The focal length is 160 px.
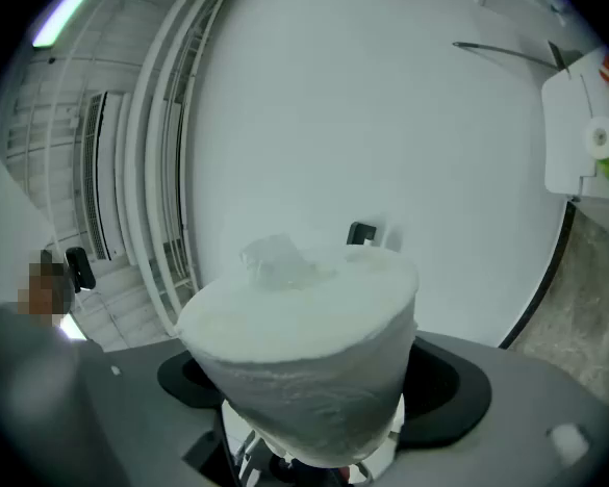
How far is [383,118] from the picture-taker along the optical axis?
0.356 meters

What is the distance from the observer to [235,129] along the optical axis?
0.673 metres

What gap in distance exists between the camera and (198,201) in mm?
994

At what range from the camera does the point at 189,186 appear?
1.025 m

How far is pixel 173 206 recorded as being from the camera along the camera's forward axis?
1059mm

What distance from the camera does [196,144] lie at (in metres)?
0.891

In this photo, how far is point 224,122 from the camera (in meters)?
0.709

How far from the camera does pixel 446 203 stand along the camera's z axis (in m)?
0.326

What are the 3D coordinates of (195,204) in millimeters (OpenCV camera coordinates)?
(-806, -289, 1026)

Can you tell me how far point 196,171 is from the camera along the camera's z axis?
3.090 ft
